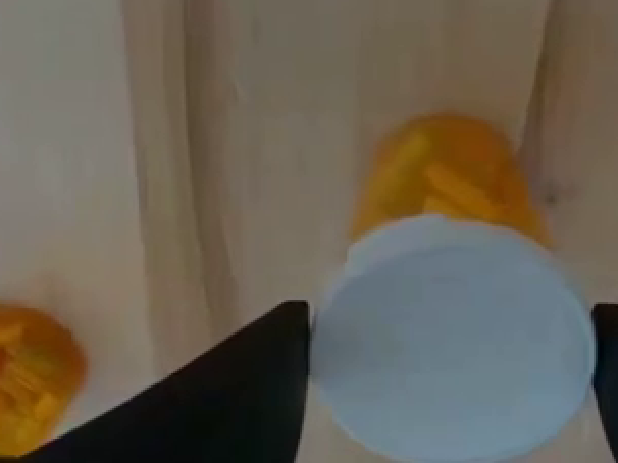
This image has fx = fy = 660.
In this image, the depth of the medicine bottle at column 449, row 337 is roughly 10.1 centimetres.
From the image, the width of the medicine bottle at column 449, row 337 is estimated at 3.9 centimetres.
